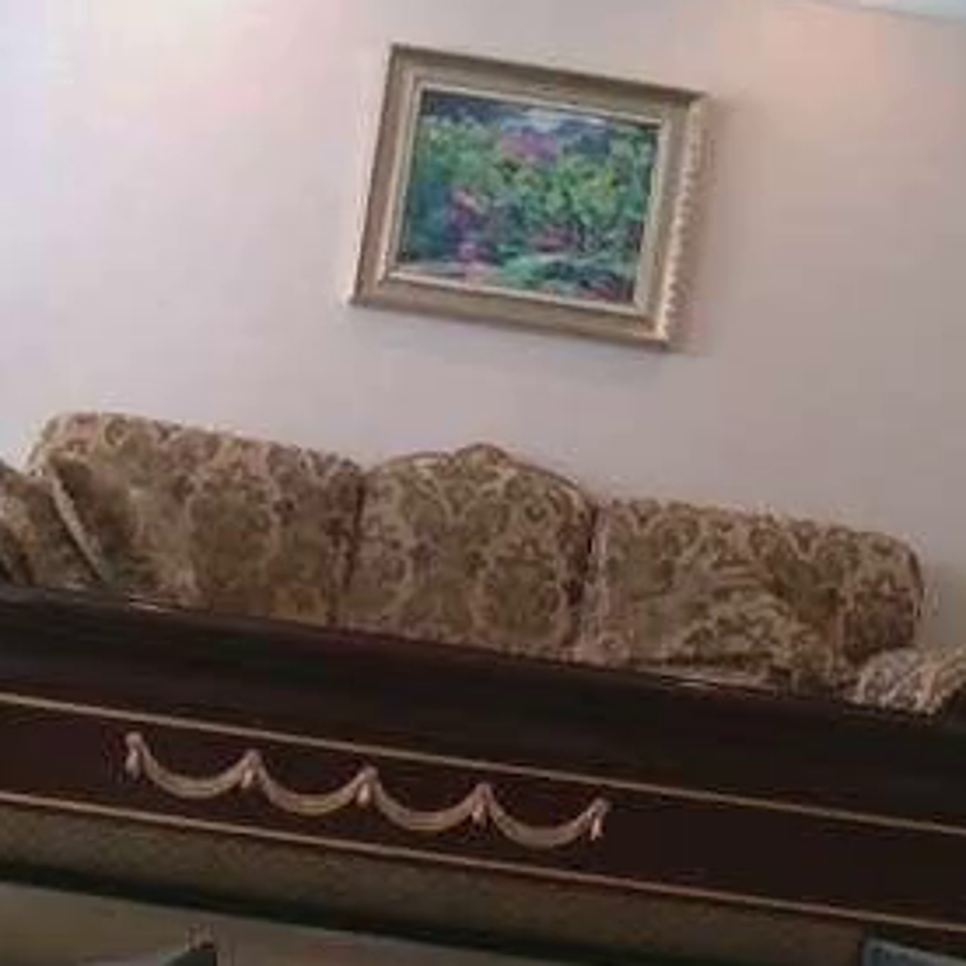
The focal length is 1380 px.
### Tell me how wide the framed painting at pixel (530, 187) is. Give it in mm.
Approximately 784 mm.

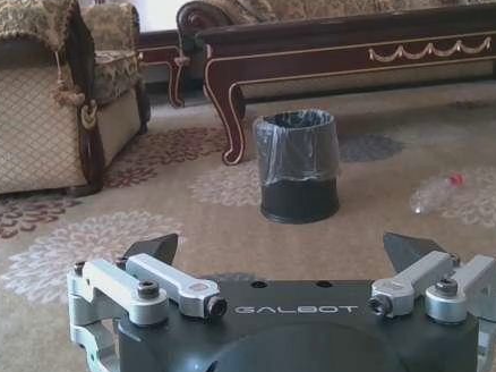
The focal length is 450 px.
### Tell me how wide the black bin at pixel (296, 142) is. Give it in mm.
Approximately 214 mm.

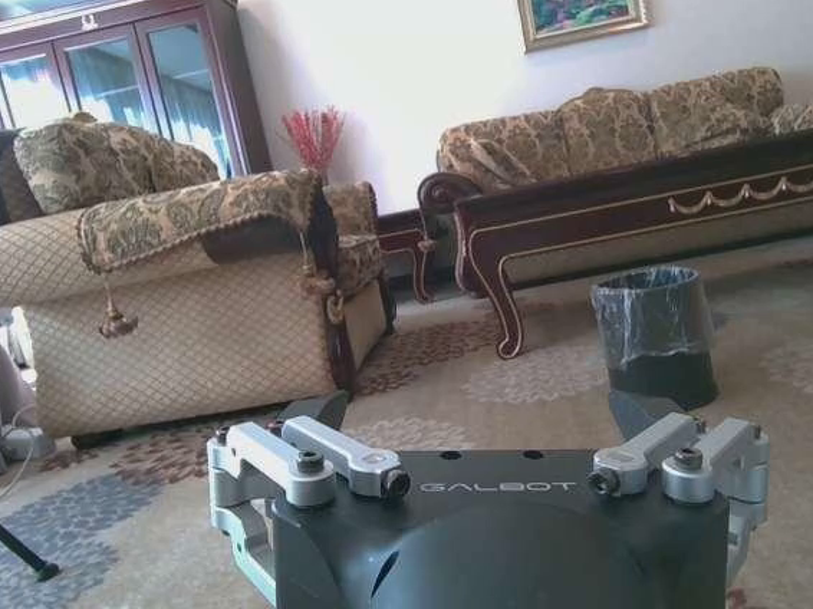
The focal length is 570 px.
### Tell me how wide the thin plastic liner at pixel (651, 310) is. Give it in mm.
Approximately 211 mm.

